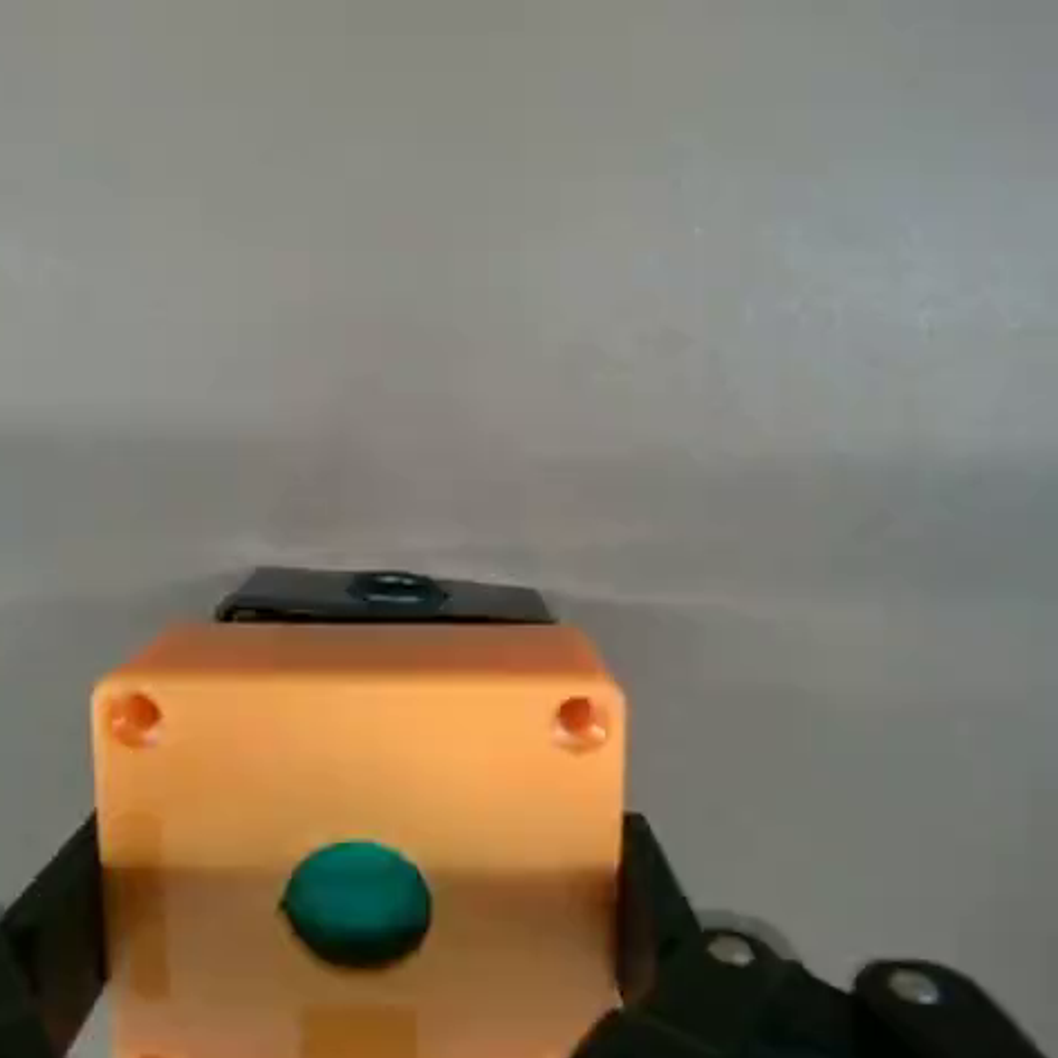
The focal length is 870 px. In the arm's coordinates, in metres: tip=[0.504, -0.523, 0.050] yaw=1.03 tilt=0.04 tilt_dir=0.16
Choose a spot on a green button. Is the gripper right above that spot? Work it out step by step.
Green button: pixel (355, 904)
Going straight down, the gripper lands at: (374, 832)
Error right in the picture ≈ -0.001 m
Error up in the picture ≈ 0.004 m
Picture right, in the arm's axes = (cos(yaw), sin(yaw)) = (cos(1.03), sin(1.03)) = (0.515, 0.857)
Picture up, in the arm's axes = (-sin(yaw), cos(yaw)) = (-0.857, 0.515)
Move = error right · picture right + error up · picture up = -0.001 · (0.515, 0.857) + 0.004 · (-0.857, 0.515) = (-0.004, 0.001) m
Goal = tip + move = (0.504, -0.523) + (-0.004, 0.001) = (0.500, -0.522) m
Distance to move = √((-0.004)² + 0.001²) = 0.004 m
Lined up (within 0.02 m)? 0.004 < 0.02, so yes
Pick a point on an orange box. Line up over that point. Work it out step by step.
Orange box: pixel (240, 785)
Going straight down, the gripper lands at: (374, 832)
Error right in the picture ≈ -0.017 m
Error up in the picture ≈ 0.022 m
Picture right, in the arm's axes = (cos(yaw), sin(yaw)) = (cos(1.03), sin(1.03)) = (0.515, 0.857)
Picture up, in the arm's axes = (-sin(yaw), cos(yaw)) = (-0.857, 0.515)
Move = error right · picture right + error up · picture up = -0.017 · (0.515, 0.857) + 0.022 · (-0.857, 0.515) = (-0.028, -0.003) m
Goal = tip + move = (0.504, -0.523) + (-0.028, -0.003) = (0.476, -0.526) m
Distance to move = √((-0.028)² + (-0.003)²) = 0.028 m
Already lined up (within 0.02 m)? 0.028 ≥ 0.02, so no
